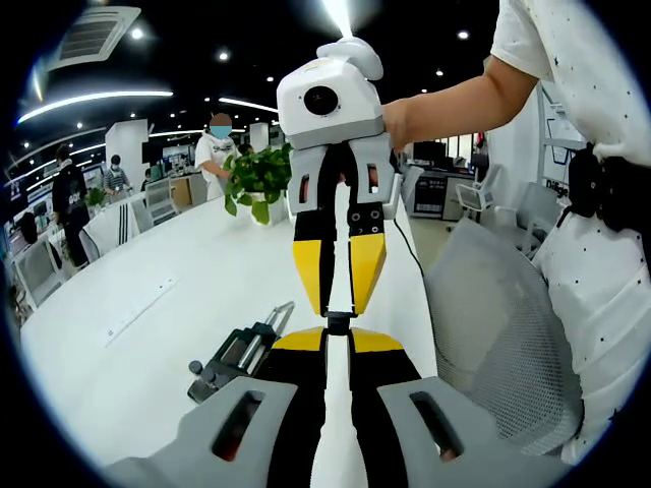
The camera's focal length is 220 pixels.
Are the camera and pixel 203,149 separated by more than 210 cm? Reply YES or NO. NO
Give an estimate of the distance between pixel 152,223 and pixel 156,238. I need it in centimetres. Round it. Best guess: 31 cm.
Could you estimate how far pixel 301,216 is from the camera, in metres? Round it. Around 0.15 m.
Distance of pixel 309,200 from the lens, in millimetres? The depth is 150 mm.
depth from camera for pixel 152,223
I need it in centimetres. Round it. Estimated at 88 cm.
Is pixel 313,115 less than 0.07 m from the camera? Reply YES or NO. NO
